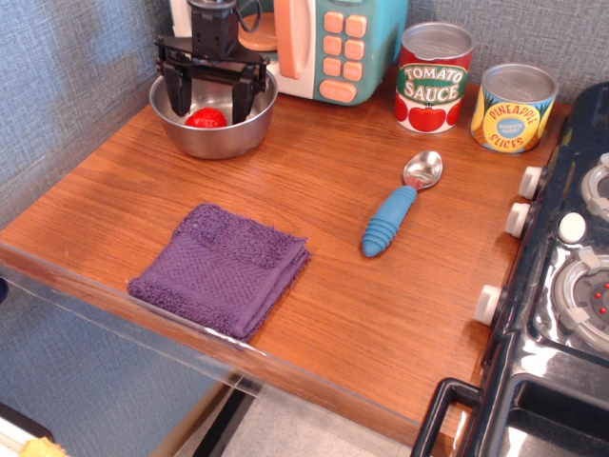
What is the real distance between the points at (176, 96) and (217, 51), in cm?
6.2
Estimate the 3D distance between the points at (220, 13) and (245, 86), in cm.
6.4
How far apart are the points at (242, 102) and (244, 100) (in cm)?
0.3
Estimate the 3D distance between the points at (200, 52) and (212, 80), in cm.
2.9
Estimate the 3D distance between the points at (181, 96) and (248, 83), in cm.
7.1
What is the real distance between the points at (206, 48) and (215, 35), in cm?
1.4
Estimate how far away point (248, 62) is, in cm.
49.6
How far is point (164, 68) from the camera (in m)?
0.510
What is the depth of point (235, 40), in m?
0.520
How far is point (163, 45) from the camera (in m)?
0.503
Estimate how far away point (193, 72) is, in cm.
51.6
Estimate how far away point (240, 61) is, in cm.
49.6
